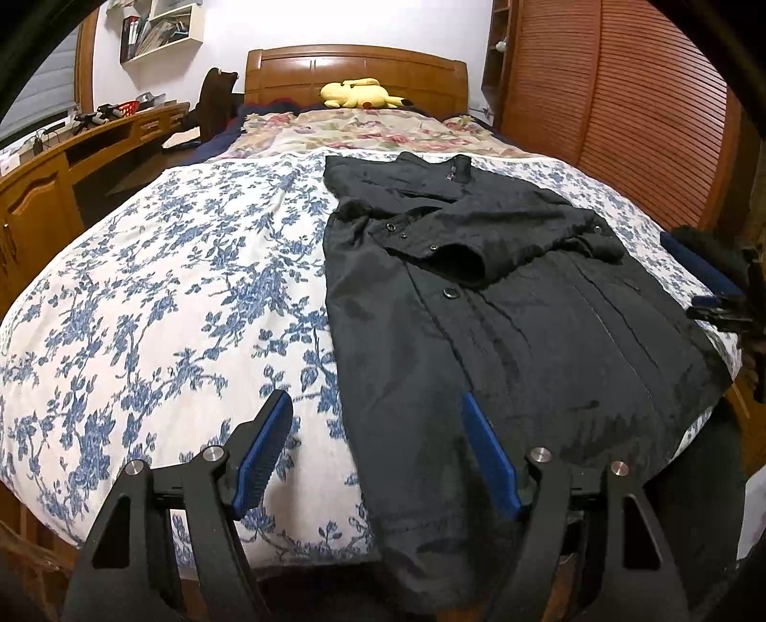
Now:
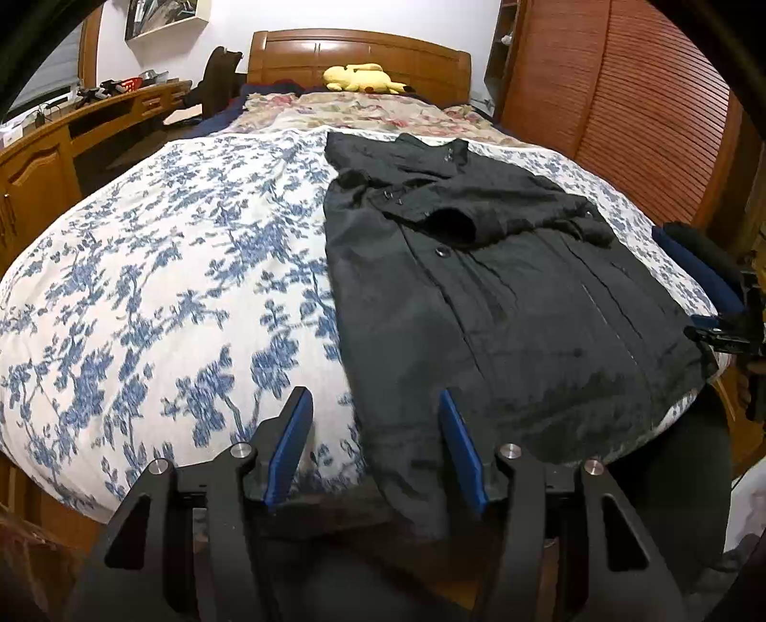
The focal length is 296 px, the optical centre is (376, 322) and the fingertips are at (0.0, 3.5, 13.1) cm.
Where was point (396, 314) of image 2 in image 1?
[402, 378]
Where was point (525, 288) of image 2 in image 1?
[538, 329]
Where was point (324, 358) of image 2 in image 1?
[328, 436]
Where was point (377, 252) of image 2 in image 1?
[381, 299]
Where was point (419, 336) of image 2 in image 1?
[426, 407]
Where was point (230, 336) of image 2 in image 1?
[230, 408]
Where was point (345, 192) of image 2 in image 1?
[345, 227]
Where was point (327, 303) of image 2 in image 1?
[329, 368]
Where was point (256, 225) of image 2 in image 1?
[254, 268]
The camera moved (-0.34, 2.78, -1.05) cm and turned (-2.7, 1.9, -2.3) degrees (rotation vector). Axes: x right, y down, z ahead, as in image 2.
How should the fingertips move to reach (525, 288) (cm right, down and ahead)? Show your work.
Match in image 1: (538, 329)
Lens distortion: too large to triangulate
Depth by eye ≈ 20.0 cm
Right of the camera ≈ 11.2 cm
Down from the camera ≈ -2.5 cm
Offset = (right, down, depth) - fingertips = (11.2, -2.5, 20.0) - (0.0, 3.5, 13.1) = (11.2, -6.0, 6.9) cm
Between the fingers? no
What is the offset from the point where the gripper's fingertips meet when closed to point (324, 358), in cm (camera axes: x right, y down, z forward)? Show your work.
Match in image 1: (328, 436)
Lens distortion: too large to triangulate
Depth by eye ≈ 14.0 cm
Right of the camera = (x - centre x) × depth / focal length = (324 - 376) × 14.0 / 296 = -2.5 cm
Down from the camera = (y - centre y) × depth / focal length = (358 - 322) × 14.0 / 296 = 1.7 cm
Offset = (right, down, depth) - fingertips = (-2.5, 1.7, 14.0) - (0.0, 3.5, 13.1) = (-2.5, -1.8, 0.9) cm
Between the fingers? maybe
